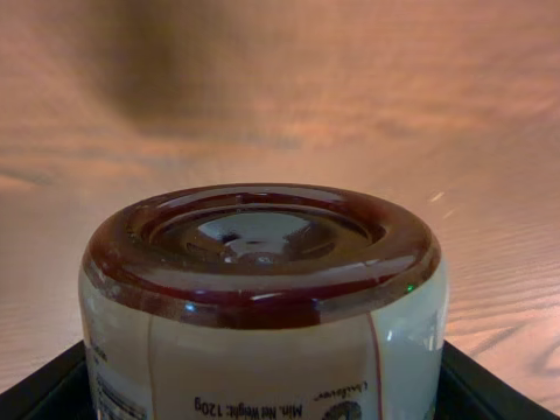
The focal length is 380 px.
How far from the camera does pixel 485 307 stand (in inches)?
13.14

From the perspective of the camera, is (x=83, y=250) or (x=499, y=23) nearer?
(x=83, y=250)

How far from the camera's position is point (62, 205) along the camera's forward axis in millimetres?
236

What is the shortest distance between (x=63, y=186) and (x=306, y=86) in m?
0.177

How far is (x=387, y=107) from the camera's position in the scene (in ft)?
0.948

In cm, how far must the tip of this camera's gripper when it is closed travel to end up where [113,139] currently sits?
19.5

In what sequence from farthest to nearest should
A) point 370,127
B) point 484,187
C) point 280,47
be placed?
1. point 484,187
2. point 370,127
3. point 280,47

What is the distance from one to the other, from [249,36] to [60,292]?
21.3 cm

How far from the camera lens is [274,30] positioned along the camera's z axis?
260 millimetres

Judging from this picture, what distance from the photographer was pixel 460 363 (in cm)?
7.3

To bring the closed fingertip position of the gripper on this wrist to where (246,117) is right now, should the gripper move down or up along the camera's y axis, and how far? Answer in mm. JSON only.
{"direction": "up", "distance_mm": 98}

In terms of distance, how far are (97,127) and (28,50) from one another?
0.060m

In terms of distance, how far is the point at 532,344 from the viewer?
35.2 cm

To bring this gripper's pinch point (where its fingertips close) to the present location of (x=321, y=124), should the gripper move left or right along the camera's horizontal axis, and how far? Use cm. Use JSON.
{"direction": "right", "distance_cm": 3.6}

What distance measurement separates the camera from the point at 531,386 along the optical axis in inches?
14.07

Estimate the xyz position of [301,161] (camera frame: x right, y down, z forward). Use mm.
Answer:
(15, -35, 276)

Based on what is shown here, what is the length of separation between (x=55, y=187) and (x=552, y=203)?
394 millimetres

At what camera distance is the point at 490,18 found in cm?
30.3

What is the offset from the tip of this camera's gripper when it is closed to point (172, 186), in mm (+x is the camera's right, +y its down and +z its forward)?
(-67, -50, 158)

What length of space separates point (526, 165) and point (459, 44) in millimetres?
117

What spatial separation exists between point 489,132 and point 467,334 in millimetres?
170

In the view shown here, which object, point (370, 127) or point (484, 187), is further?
point (484, 187)

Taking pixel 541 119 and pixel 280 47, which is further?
pixel 541 119

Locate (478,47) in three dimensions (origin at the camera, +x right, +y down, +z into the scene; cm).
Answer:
(15.5, -12.7, 30.3)

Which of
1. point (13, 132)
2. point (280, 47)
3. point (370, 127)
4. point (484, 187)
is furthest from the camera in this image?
point (484, 187)

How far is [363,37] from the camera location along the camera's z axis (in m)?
0.278

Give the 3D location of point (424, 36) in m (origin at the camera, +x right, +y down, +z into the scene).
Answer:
(0.108, -0.130, 0.290)
